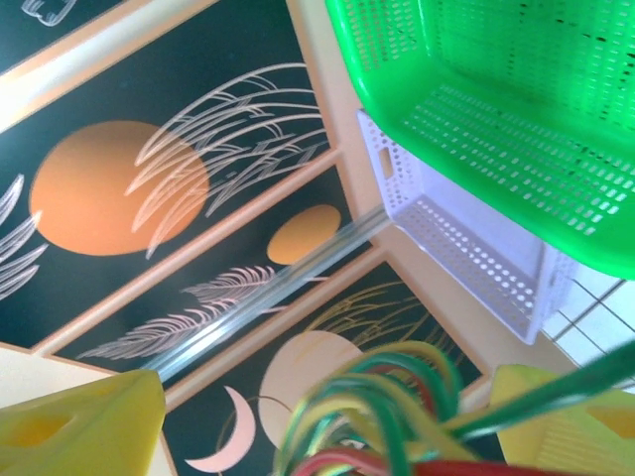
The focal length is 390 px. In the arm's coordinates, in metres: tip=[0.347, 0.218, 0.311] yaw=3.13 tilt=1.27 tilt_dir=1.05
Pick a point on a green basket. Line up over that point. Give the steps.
Green basket: pixel (506, 93)
Going straight down, the gripper lands: right of the image
Error right in the image ≈ -0.082 m
Error up in the image ≈ -0.282 m
Image right, in the arm's axes = (cos(yaw), sin(yaw)) = (cos(3.13), sin(3.13)) = (-1.000, 0.012)
Image up, in the arm's axes = (-sin(yaw), cos(yaw)) = (-0.012, -1.000)
Move = error right × image right + error up × image up = -0.082 × (-1.000, 0.012) + (-0.282) × (-0.012, -1.000) = (0.085, 0.281) m
Goal = tip + move = (0.347, 0.218) + (0.085, 0.281) = (0.432, 0.499) m
Distance to move = √(0.085² + 0.281²) = 0.294 m
Lined up to begin with (within 0.02 m)? 0.294 ≥ 0.02, so no
